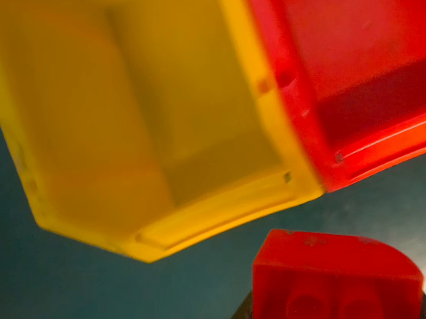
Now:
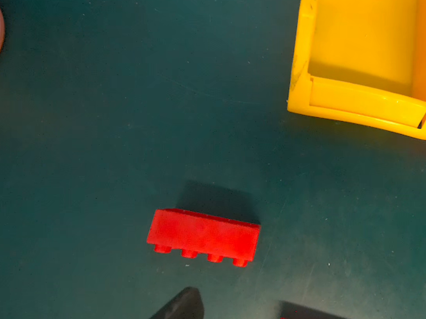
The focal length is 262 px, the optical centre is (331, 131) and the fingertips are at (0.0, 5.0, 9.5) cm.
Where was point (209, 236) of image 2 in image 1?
out of view
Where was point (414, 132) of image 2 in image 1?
[295, 201]
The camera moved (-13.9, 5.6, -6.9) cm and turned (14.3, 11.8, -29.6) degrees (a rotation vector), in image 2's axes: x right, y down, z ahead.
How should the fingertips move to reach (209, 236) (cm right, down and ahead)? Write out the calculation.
Same point in image 1: out of view, so can't triangulate
Estimated depth ~ 16.8 cm
Right of the camera ~ -7.8 cm
Down from the camera ~ 6.3 cm
Offset = (right, down, depth) - fingertips = (-7.8, 6.3, 16.8) - (0.0, 5.0, 9.5) = (-7.8, 1.3, 7.3) cm
Is that point where the fingertips would close? no
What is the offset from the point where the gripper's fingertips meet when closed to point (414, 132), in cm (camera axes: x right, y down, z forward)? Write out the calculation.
Same point in image 1: (295, 201)
Lens distortion: small
Corrected for the turn = (295, 201) rotated by (-14.3, -11.8, 29.6) degrees = (179, 234)
Parallax in x = 179 - 414 = -235 px
Pixels from centre = 179 - 331 = -152 px
Depth = (focal length * move right - pixels from centre * move ahead) / parallax = (262 * (-13.9) - (-152) * (-6.9)) / (-235) = (-3641.8 - 1048.8) / (-235) = -4690.6 / (-235) = 20.0 cm
Right of the camera = (x - centre x) * depth / focal length = (414 - 331) * 20.0 / 262 = 6.3 cm
Down from the camera = (y - centre y) * depth / focal length = (132 - 131) * 20.0 / 262 = 0.1 cm
Offset = (right, down, depth) - fingertips = (6.3, 0.1, 20.0) - (0.0, 5.0, 9.5) = (6.3, -4.9, 10.5) cm
Is that point where the fingertips would close? no
